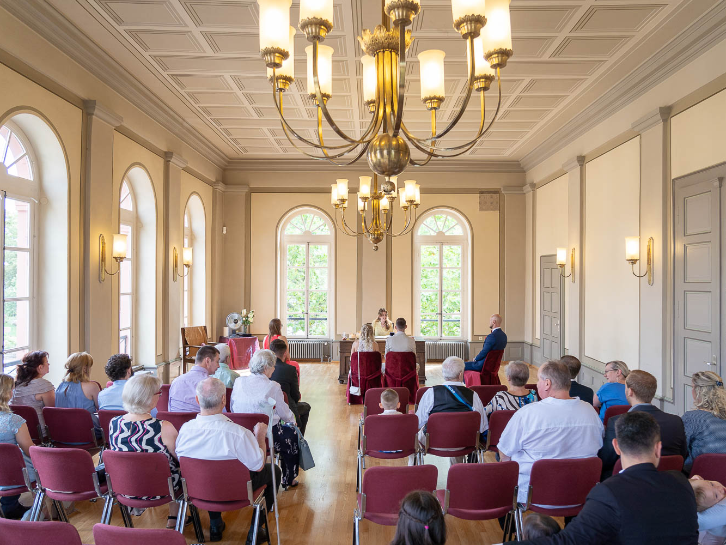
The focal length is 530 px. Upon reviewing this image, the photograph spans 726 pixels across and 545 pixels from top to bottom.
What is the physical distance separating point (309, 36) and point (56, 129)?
4037mm

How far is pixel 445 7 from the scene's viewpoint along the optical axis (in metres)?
4.82

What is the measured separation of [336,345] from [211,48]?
696 centimetres

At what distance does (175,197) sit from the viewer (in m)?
8.53

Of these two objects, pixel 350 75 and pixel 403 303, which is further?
pixel 403 303

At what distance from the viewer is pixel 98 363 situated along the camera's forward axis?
6018 mm

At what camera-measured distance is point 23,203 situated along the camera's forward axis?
5256mm

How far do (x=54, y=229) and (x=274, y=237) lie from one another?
20.2 ft

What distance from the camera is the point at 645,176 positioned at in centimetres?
632

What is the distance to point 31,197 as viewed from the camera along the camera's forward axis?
17.5ft

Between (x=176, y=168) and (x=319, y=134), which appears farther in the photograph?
(x=176, y=168)

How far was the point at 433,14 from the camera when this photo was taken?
495 cm

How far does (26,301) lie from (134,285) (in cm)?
245

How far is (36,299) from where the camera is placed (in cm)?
541

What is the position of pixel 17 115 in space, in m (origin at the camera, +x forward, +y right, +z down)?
(4.90, -3.17, -1.44)

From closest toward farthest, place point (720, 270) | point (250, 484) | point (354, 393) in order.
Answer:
point (250, 484) → point (720, 270) → point (354, 393)

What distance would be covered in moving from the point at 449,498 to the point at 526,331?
353 inches

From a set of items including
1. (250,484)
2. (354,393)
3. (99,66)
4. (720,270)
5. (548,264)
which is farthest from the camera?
(548,264)

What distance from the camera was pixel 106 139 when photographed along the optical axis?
6.23 meters

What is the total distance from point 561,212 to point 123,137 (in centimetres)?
702

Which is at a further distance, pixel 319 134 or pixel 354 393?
pixel 354 393

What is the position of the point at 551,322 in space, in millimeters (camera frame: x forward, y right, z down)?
(9631, 3493, 920)

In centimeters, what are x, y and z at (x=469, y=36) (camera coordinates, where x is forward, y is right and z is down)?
(236, 48, -106)
